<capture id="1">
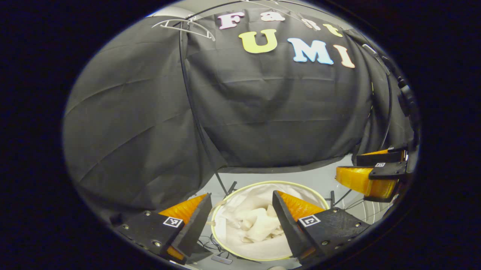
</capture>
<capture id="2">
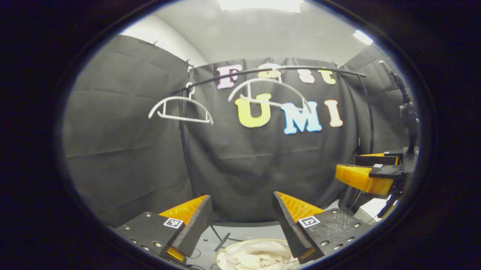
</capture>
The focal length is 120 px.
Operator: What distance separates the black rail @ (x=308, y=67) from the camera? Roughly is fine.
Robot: Along the camera's viewing axis, the black rail @ (x=308, y=67) is 361 mm out.
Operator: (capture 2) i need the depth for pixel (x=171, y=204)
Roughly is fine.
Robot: Pixel (x=171, y=204) lies at roughly 728 mm from the camera.
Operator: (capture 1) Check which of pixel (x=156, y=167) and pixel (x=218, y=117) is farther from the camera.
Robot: For pixel (x=156, y=167) versus pixel (x=218, y=117), the deeper object is pixel (x=218, y=117).
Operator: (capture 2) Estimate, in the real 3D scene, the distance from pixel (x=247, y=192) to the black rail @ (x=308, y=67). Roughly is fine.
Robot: The direct distance between pixel (x=247, y=192) and the black rail @ (x=308, y=67) works out to 1155 mm.
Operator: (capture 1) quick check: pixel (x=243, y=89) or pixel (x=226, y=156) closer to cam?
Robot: Of pixel (x=243, y=89) and pixel (x=226, y=156), the camera is closer to pixel (x=243, y=89).
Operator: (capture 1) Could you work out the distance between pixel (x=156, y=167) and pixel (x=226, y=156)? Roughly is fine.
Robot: The distance of pixel (x=156, y=167) from pixel (x=226, y=156) is about 747 mm.
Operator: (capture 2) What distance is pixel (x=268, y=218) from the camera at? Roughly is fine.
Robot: From the lens, pixel (x=268, y=218) is about 1024 mm away.
